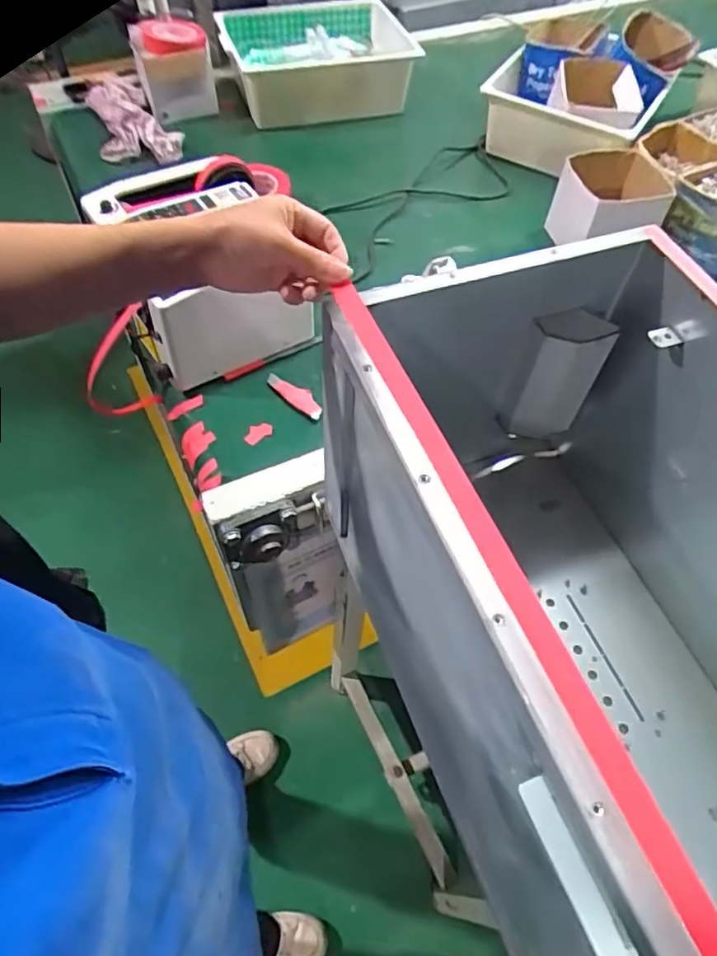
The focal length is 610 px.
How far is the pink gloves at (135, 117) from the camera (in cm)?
115.7
